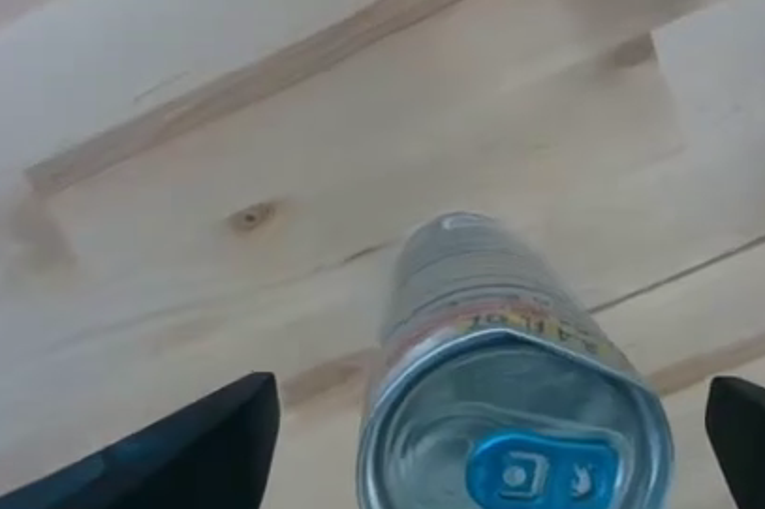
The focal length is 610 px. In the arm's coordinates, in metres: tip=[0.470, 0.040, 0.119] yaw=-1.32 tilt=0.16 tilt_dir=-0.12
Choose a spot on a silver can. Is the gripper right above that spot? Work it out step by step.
Silver can: at (515, 468)
Spot straight below the gripper: (492, 392)
Offset right in the picture ≈ 0.005 m
Offset up in the picture ≈ -0.014 m
Picture right, in the arm's axes = (cos(yaw), sin(yaw)) = (cos(-1.32), sin(-1.32)) = (0.248, -0.969)
Picture up, in the arm's axes = (-sin(yaw), cos(yaw)) = (0.969, 0.248)
Move = offset right · picture right + offset up · picture up = 0.005 · (0.248, -0.969) + (-0.014) · (0.969, 0.248) = (-0.012, -0.008) m
New position = tip + move = (0.470, 0.040) + (-0.012, -0.008) = (0.458, 0.032) m
Length of the move = √((-0.012)² + (-0.008)²) = 0.014 m
Lined up (within 0.02 m)? 0.014 < 0.02, so yes
